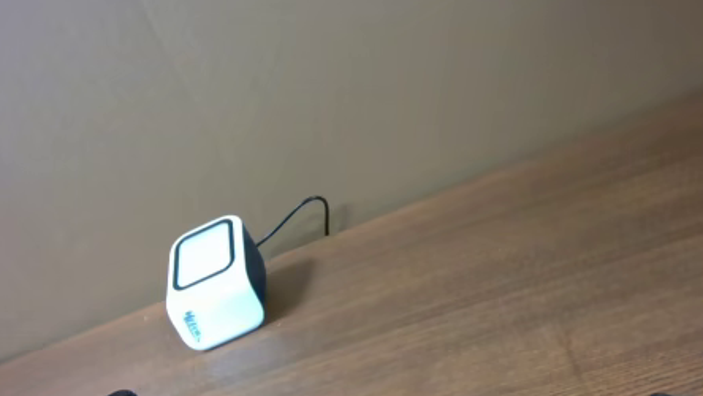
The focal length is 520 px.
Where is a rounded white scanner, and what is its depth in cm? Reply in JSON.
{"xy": [216, 262], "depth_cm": 52.7}
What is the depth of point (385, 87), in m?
0.589
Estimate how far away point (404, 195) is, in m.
0.647
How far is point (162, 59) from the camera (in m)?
0.572
